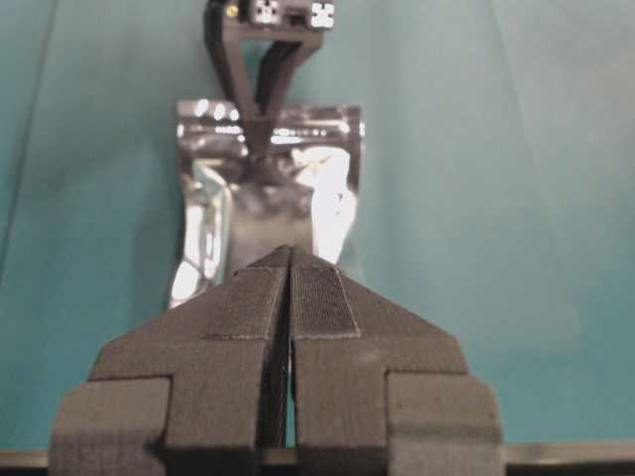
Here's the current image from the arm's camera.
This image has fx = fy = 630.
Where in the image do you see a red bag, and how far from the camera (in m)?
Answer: I can't spot any red bag.
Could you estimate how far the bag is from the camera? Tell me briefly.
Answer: 0.357 m or so.
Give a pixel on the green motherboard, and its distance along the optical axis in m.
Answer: I can't see the green motherboard here.
